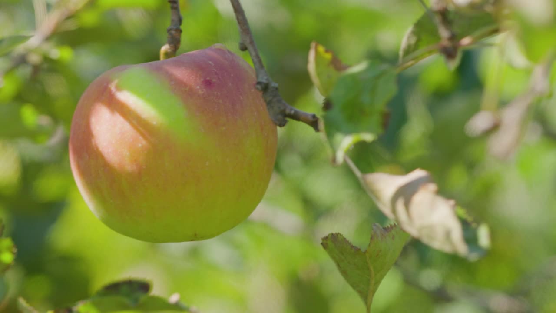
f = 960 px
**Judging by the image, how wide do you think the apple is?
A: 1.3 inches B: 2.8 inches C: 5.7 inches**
B

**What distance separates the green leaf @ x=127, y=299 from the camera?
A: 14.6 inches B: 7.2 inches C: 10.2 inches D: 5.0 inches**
A

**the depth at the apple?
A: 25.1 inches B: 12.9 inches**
B

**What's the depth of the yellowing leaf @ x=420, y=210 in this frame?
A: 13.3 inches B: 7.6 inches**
A

